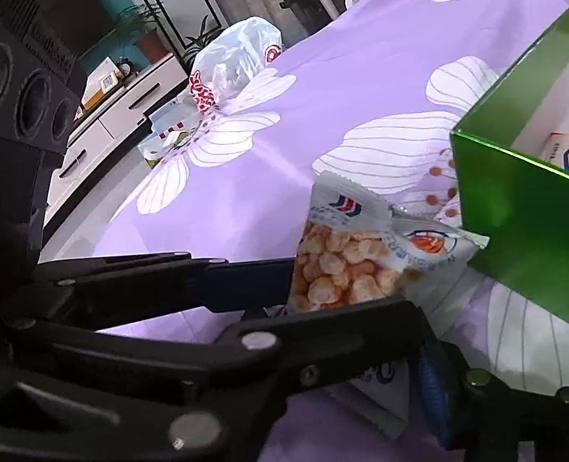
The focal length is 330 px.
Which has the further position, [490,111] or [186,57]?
[186,57]

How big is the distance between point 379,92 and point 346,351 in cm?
22.2

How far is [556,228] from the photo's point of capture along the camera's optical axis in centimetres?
6.7

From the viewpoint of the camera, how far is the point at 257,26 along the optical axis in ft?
2.029

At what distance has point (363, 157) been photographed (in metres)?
0.195

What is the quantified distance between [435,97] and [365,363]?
19.4 centimetres

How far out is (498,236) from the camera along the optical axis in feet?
0.303

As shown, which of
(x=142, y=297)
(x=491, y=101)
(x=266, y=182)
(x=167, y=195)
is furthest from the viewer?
(x=167, y=195)

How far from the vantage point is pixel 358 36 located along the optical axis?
0.328 meters

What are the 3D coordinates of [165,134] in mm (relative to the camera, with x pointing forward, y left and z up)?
(750, 299, 233)

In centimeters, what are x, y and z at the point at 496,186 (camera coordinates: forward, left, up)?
(7.9, -6.0, 1.3)

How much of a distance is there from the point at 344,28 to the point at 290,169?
0.274 m

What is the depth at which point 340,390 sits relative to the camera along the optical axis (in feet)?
0.364

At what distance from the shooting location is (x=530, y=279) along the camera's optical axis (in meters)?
0.091

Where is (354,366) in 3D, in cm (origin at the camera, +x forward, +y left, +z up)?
(6.9, -1.5, -3.1)

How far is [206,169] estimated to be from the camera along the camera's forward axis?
0.270 m

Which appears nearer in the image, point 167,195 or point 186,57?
point 167,195

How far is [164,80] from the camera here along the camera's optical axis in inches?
69.30

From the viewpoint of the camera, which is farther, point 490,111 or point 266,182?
point 266,182

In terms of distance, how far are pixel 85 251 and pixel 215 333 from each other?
182.4 centimetres

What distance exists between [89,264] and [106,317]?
29mm

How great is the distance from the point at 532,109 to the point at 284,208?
14.6cm

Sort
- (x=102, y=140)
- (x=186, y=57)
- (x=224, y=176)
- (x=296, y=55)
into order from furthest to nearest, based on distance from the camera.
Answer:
(x=186, y=57)
(x=102, y=140)
(x=296, y=55)
(x=224, y=176)
